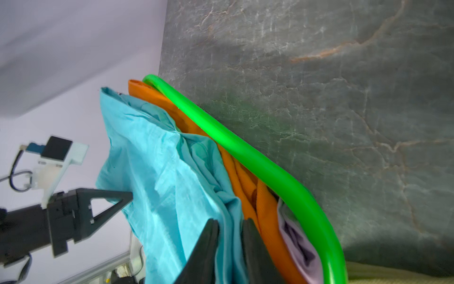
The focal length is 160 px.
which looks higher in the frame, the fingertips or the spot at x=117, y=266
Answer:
In the frame, the fingertips appear higher than the spot at x=117, y=266.
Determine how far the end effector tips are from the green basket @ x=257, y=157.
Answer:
The straight-line distance between the gripper tips and the green basket @ x=257, y=157 is 5.7 centimetres.
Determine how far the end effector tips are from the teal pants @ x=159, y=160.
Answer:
The straight-line distance between the gripper tips and the teal pants @ x=159, y=160 is 15.6 centimetres.
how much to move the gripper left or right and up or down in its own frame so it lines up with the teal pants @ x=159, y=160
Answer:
To center the teal pants @ x=159, y=160 on the tool axis, the gripper moves 9.3 centimetres to the left and 3.3 centimetres down.
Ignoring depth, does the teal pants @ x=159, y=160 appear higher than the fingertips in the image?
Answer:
Yes.
